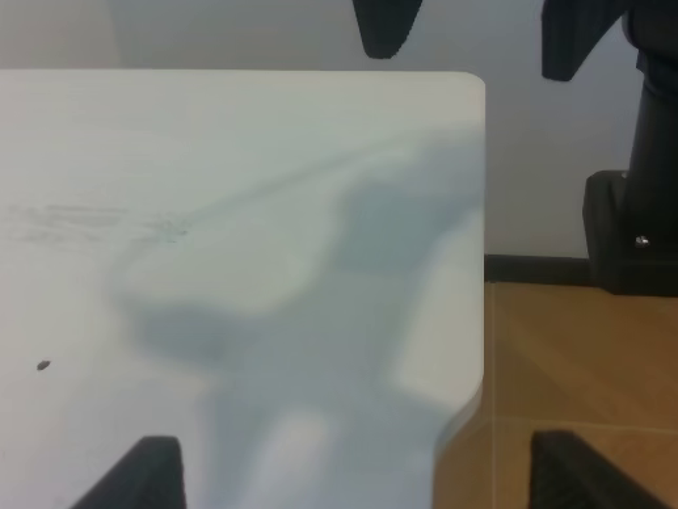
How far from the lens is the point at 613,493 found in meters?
0.097

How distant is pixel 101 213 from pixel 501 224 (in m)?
0.910

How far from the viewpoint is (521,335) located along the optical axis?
1440 mm

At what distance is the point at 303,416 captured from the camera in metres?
0.389

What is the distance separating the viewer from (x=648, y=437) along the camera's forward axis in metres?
1.263

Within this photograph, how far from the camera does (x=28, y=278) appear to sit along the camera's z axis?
481mm

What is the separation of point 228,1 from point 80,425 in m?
0.743

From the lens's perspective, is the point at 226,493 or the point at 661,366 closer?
the point at 226,493

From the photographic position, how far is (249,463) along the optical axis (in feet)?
1.208

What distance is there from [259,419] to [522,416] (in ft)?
3.246

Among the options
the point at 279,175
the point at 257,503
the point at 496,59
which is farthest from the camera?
the point at 496,59

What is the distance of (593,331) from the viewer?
144.7cm

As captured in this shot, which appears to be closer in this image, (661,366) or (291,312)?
(291,312)

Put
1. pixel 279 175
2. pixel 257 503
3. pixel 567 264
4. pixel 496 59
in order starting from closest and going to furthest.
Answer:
pixel 257 503 < pixel 279 175 < pixel 496 59 < pixel 567 264

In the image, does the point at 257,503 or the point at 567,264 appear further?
the point at 567,264

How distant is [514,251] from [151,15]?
710 mm

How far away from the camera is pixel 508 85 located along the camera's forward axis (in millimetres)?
1144

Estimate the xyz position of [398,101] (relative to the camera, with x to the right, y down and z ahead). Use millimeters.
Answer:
(47, -122, 638)

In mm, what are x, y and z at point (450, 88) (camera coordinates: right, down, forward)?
(91, -135, 652)

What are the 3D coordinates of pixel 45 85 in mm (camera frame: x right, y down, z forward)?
(-253, -145, 687)

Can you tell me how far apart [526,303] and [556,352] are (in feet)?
0.419

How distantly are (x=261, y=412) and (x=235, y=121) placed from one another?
0.973 ft

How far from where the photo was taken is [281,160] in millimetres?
572
